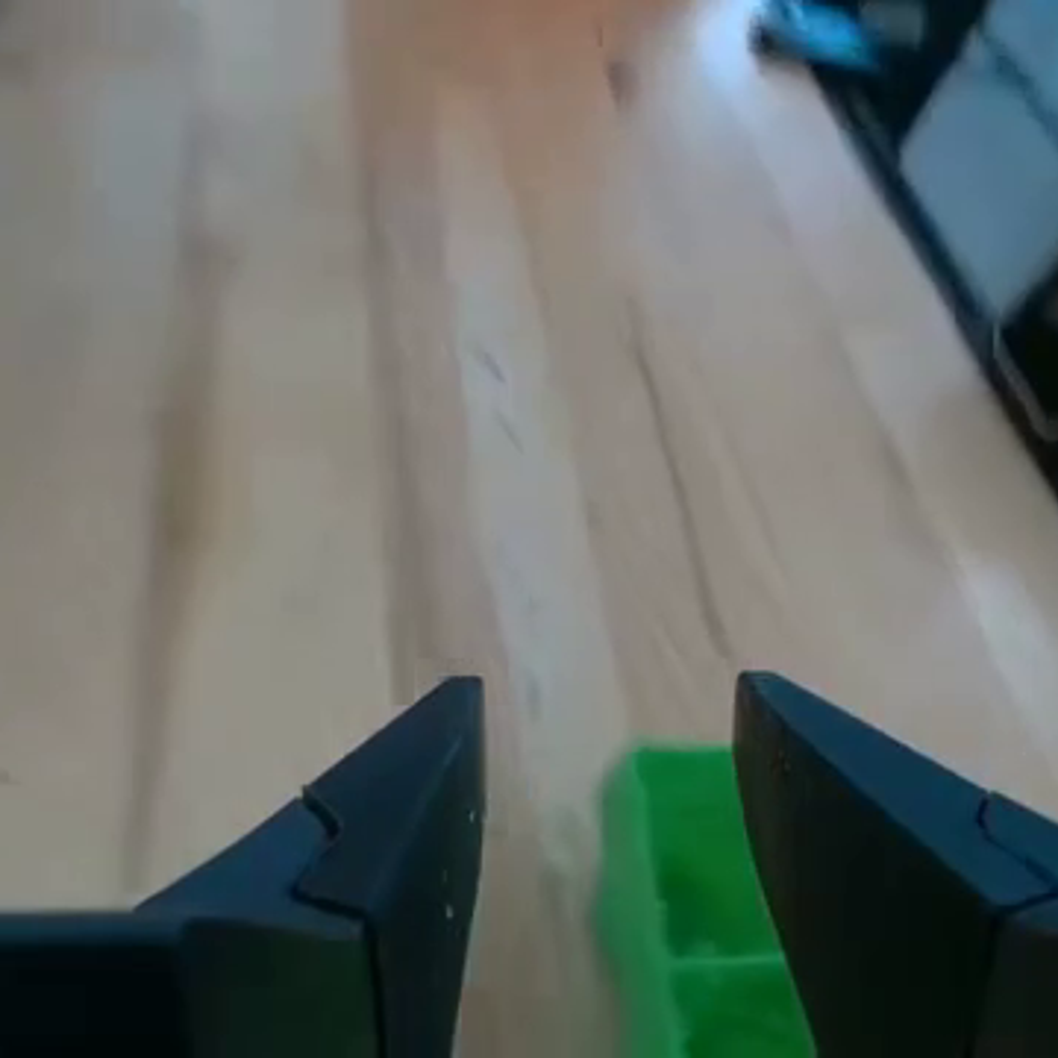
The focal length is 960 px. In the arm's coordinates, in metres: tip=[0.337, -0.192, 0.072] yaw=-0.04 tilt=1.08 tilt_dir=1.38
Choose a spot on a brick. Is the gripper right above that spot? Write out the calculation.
Brick: pixel (683, 886)
Going straight down, the gripper lands at: (464, 924)
Gap right in the image ≈ 0.039 m
Gap up in the image ≈ 0.008 m
Image right, in the arm's axes = (cos(yaw), sin(yaw)) = (cos(-0.04), sin(-0.04)) = (0.999, -0.040)
Image up, in the arm's axes = (-sin(yaw), cos(yaw)) = (0.040, 0.999)
Move = gap right * image right + gap up * image up = 0.039 * (0.999, -0.040) + 0.008 * (0.040, 0.999) = (0.039, 0.006) m
Target = tip + move = (0.337, -0.192) + (0.039, 0.006) = (0.376, -0.186) m
Distance to move = sqrt(0.039^2 + 0.006^2) = 0.039 m
Lined up (within 0.02 m)? 0.039 >= 0.02, so no
